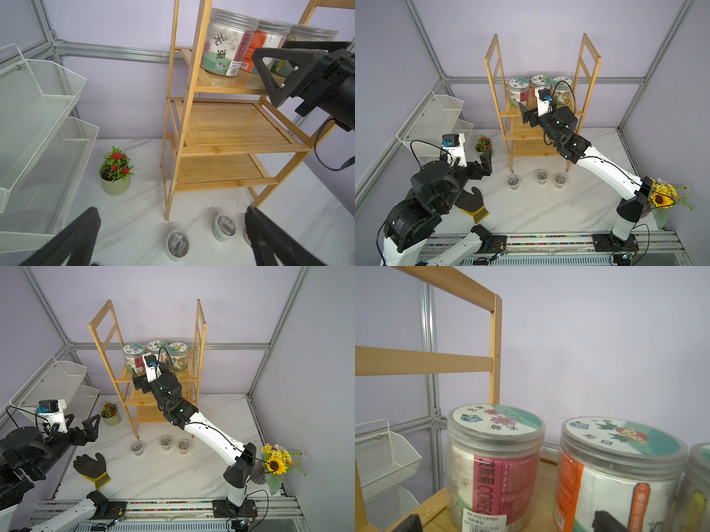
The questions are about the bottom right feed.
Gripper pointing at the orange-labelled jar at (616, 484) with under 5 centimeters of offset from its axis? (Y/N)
N
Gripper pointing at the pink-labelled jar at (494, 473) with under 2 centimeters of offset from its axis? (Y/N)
Y
